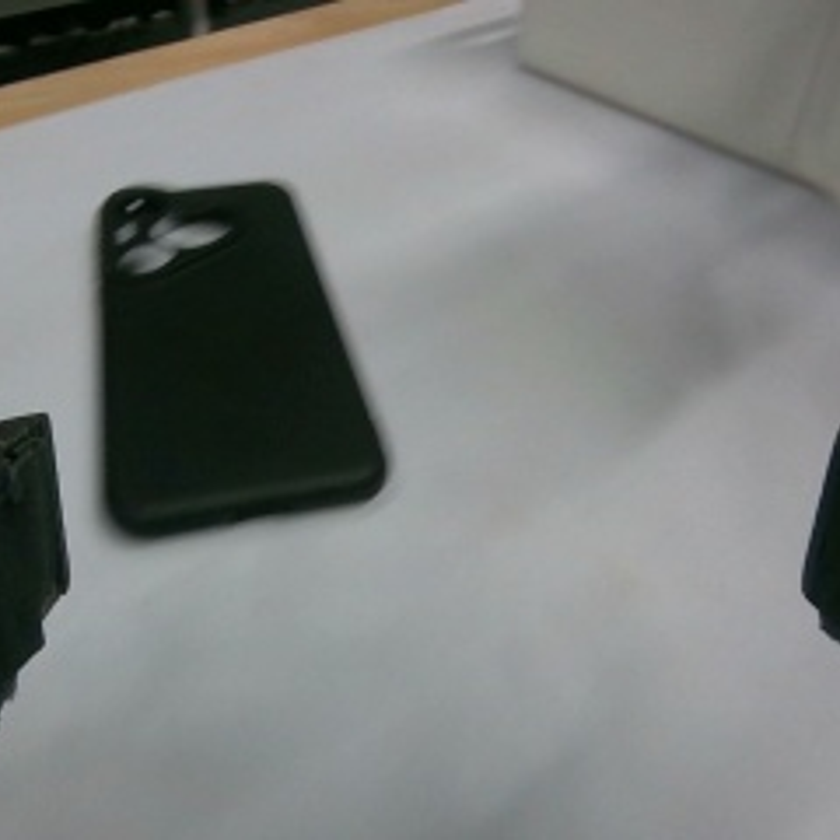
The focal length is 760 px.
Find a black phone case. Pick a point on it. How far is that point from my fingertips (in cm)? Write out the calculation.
Where the fingertips would meet: at (428, 471), depth ≈ 11.4 cm
Black phone case: at (243, 439), depth ≈ 21.1 cm
Forward = object depth - fingertip depth = 21.1 - 11.4 = 9.7 cm
Right of the fingertips ≈ -4.3 cm
Down from the fingertips ≈ -0.2 cm
Distance = √(forward² + right² + down²) = √(9.7² + (-4.3)² + (-0.2)²) = 10.6 cm
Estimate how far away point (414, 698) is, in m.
0.171
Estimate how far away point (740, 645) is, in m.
0.182
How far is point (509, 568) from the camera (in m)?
0.196
